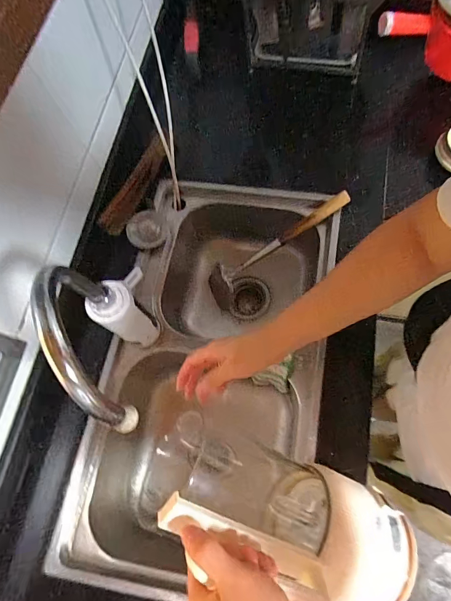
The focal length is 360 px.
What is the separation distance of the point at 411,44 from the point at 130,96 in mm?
575

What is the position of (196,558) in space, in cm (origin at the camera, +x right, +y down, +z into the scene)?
(-2.1, 20.0, 28.3)

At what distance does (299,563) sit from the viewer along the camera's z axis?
361 mm

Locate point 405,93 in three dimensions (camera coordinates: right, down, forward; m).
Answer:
(0.391, -0.446, 0.758)

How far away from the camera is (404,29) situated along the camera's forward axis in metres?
0.679

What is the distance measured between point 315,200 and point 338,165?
195 millimetres

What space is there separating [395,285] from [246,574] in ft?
1.082

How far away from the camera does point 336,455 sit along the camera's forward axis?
0.705 meters

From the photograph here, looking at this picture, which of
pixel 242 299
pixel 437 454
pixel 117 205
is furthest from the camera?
pixel 242 299

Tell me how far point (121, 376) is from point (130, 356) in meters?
0.041

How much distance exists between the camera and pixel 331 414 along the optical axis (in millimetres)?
745

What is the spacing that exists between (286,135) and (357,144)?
179 mm

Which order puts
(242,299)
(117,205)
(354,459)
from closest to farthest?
(354,459)
(117,205)
(242,299)

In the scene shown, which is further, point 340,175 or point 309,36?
point 340,175

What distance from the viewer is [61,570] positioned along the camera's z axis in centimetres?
58.8

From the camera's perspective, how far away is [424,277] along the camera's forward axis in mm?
408

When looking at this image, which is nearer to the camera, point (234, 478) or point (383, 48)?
point (383, 48)

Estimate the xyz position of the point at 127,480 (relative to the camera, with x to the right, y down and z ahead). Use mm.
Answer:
(-204, 382, 792)

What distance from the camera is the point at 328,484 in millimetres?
443

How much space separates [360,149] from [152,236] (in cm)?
52.8

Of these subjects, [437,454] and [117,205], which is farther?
[117,205]

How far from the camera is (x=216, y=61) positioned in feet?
2.798

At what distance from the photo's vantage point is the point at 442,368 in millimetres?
403
